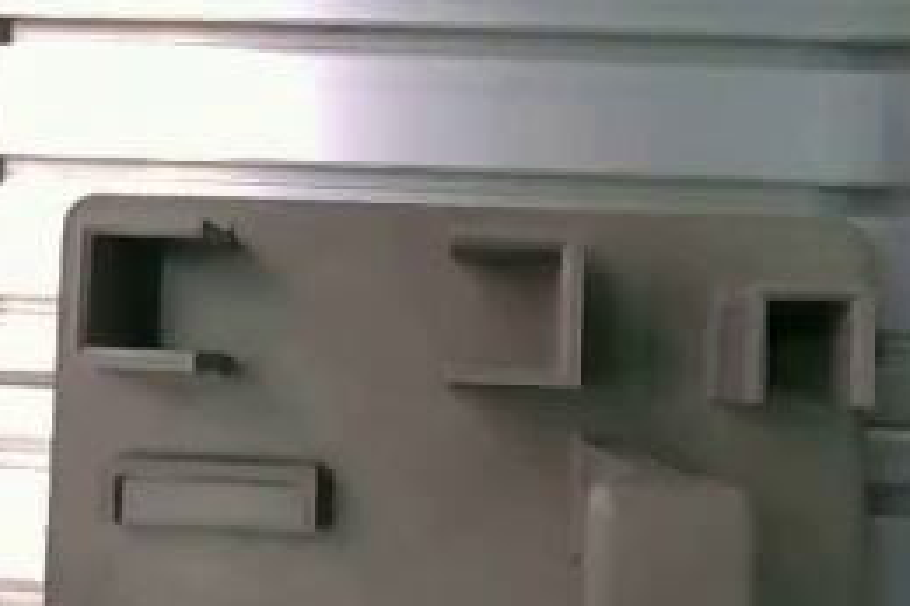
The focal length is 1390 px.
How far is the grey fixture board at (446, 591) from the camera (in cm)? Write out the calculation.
True span ≈ 21.6 cm
Edge pixels: (47, 578), (858, 605)
Span in the image = √((858 − 47)² + (605 − 578)²) = 811 px
Depth = focal length × true span / span in the image = 1390 × 21.6 / 811 = 37.0 cm
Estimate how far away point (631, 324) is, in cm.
36.8
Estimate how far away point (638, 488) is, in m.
0.232
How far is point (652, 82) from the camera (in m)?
0.376
